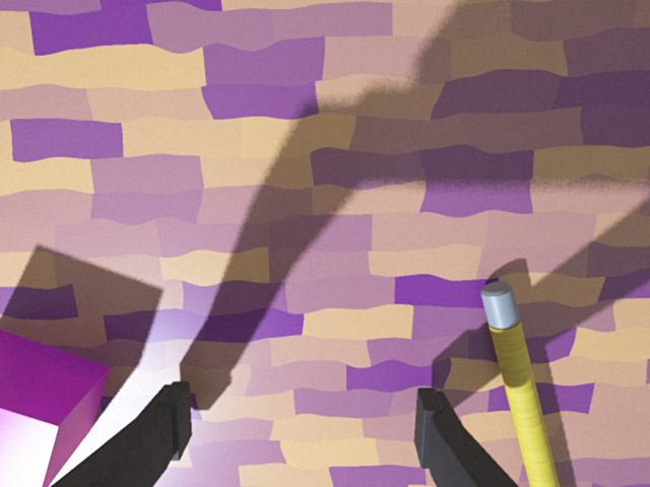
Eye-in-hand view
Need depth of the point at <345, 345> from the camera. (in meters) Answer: Approximately 0.175 m
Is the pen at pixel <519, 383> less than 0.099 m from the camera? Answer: Nope
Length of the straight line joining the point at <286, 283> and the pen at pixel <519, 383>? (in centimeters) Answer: Approximately 9.1 cm
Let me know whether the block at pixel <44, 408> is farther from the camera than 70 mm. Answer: Yep
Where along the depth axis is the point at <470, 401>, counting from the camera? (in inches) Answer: Approximately 7.1 in
